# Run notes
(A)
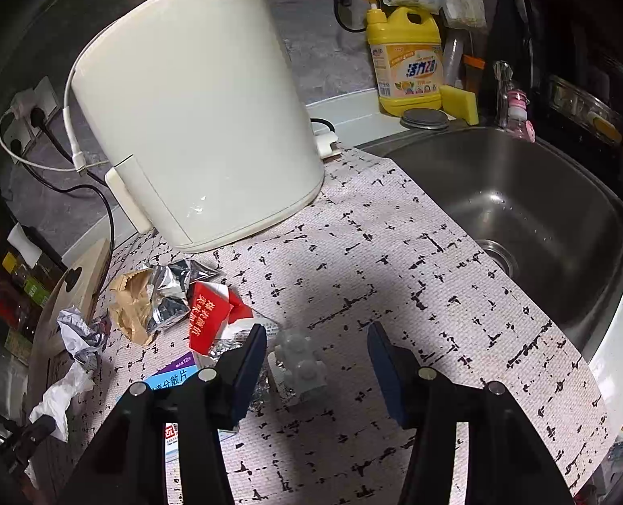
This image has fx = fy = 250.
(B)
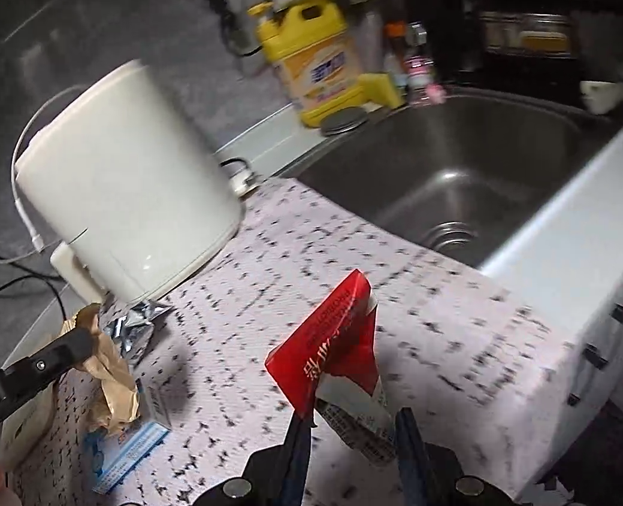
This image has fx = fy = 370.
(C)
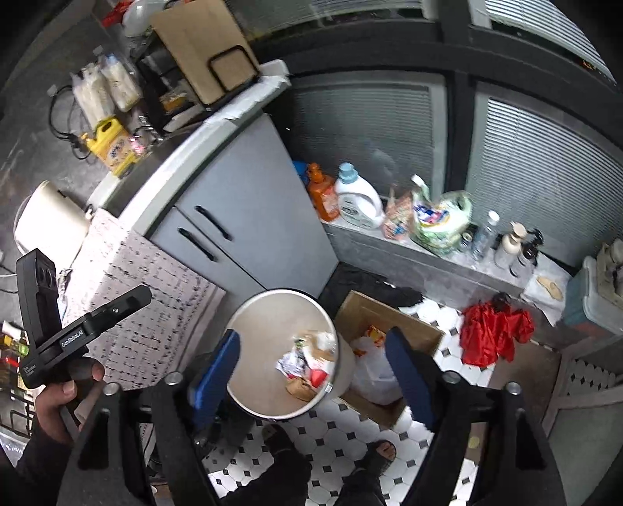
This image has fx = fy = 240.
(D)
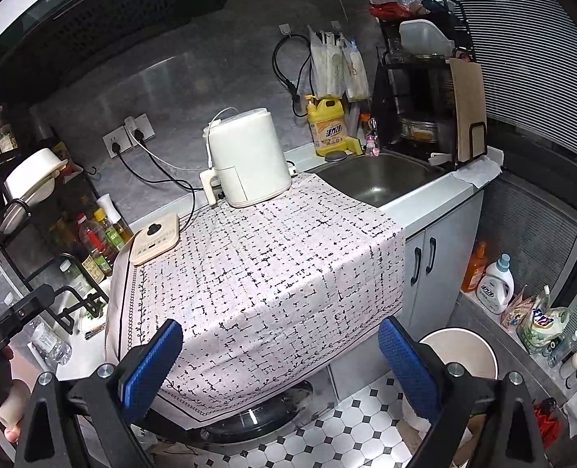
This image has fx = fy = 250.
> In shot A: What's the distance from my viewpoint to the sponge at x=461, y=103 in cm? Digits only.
31.2
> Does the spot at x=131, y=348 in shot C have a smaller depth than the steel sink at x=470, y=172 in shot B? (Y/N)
Y.
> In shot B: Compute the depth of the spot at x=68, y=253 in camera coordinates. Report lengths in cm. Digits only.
42.9
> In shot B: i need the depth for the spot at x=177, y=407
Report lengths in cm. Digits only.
29.2
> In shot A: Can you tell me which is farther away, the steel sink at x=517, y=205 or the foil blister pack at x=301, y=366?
steel sink
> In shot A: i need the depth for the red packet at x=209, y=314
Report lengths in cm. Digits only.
17.0
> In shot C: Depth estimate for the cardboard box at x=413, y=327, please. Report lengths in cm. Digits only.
63.3
